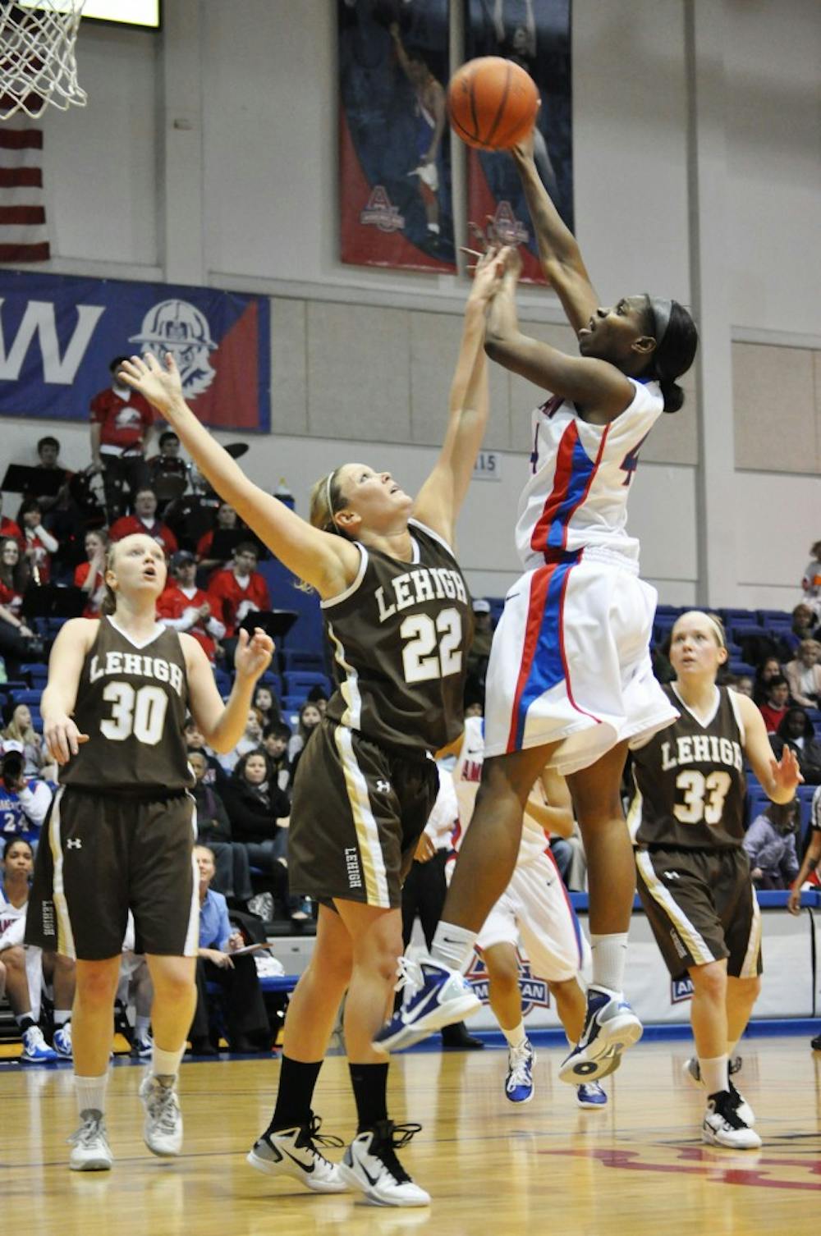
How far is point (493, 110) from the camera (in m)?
4.992
